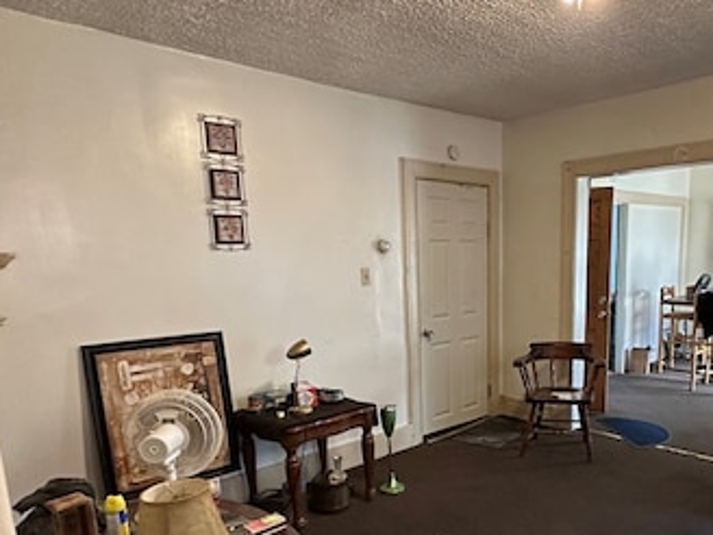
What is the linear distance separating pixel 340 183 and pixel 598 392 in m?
2.69

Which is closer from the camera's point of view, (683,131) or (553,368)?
(683,131)

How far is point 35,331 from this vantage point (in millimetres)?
2902

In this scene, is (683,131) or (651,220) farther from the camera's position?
(651,220)

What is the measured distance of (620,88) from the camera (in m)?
3.68

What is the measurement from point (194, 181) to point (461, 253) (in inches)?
80.0

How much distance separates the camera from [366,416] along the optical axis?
3.25m

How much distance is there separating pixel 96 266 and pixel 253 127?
1116mm

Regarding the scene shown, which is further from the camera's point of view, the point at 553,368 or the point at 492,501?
the point at 553,368

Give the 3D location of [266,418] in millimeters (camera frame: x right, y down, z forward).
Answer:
(-447, 819, 3120)

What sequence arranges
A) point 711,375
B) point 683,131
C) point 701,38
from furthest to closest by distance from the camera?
point 711,375 → point 683,131 → point 701,38

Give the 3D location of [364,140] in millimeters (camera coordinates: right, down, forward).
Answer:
(102, -795, 3953)

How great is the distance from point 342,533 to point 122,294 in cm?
160

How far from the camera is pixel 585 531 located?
8.42ft

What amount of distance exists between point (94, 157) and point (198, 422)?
159 centimetres

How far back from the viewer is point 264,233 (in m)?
3.54

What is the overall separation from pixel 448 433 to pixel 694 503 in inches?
76.8

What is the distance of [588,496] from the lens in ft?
9.68

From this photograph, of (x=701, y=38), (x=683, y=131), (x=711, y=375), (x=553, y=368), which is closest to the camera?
(x=701, y=38)

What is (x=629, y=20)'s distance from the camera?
2.63 m

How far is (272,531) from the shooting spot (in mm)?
1856

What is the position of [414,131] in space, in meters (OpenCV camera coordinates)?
(0.45, -0.92, 4.19)

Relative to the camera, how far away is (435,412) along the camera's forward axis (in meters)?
4.31
